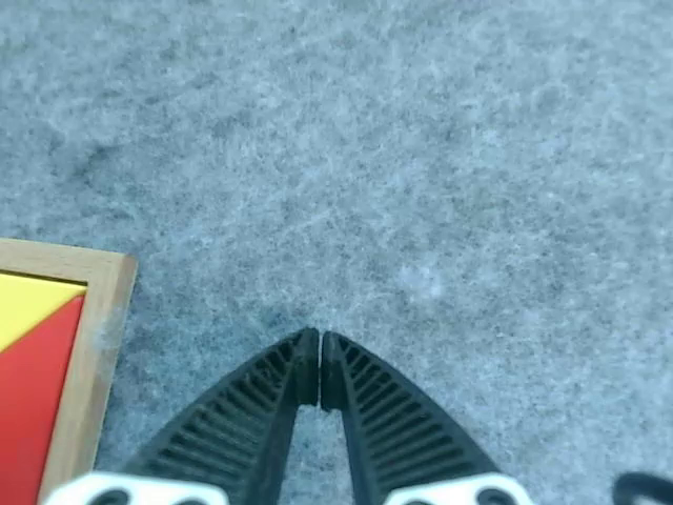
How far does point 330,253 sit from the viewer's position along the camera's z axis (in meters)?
0.14

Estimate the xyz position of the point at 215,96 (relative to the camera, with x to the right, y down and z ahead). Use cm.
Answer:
(-4.5, -5.3, 16.0)

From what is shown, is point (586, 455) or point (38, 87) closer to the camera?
point (586, 455)

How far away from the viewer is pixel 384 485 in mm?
78

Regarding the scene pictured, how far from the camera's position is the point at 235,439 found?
87mm

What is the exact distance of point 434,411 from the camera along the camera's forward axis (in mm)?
94

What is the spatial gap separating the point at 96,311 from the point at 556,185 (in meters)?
0.14

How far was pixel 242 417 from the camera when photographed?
0.09m

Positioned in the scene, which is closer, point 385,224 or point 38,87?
point 385,224

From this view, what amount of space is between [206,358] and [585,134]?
0.427 feet

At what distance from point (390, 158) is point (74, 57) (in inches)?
4.78

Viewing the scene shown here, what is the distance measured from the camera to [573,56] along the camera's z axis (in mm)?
145

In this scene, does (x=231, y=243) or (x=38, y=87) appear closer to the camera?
(x=231, y=243)

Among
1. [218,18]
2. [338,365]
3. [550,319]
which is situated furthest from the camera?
[218,18]

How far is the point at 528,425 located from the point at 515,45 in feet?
0.37

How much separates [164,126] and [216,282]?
0.06 metres

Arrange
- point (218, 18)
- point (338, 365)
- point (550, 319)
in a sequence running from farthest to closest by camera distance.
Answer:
point (218, 18) → point (550, 319) → point (338, 365)

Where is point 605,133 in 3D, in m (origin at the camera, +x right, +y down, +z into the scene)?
(0.075, -0.035, 0.139)

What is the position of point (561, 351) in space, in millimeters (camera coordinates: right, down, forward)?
(59, 27, 132)

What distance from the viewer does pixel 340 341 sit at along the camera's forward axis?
122 mm

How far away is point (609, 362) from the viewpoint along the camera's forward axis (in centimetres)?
13.0

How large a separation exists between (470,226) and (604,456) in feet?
0.23

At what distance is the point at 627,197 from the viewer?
0.14m
